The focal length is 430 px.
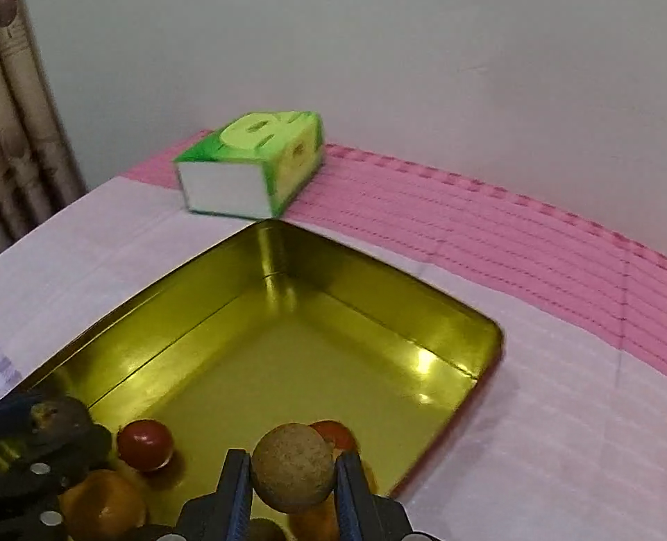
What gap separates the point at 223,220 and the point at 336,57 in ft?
0.735

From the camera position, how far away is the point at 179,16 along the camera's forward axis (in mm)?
508

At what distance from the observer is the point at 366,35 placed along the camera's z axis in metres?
0.400

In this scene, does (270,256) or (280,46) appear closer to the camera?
(270,256)

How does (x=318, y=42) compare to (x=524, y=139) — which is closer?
(x=524, y=139)

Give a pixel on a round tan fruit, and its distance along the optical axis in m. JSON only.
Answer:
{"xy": [295, 467], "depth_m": 0.100}

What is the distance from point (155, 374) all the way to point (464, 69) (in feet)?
1.220

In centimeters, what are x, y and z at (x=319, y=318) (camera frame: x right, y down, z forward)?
(-0.9, 3.1, 27.5)

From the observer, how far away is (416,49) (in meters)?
0.381

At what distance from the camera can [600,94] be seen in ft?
0.986

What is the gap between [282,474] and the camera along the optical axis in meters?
0.099

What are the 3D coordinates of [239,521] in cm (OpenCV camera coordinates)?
(-2.0, 5.4, 8.0)

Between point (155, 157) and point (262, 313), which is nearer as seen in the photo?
point (262, 313)

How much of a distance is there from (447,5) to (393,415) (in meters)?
0.359

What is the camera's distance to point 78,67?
70.3 cm

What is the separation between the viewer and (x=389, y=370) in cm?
23.9

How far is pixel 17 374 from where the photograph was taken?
0.807 ft

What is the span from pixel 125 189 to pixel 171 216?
0.401ft
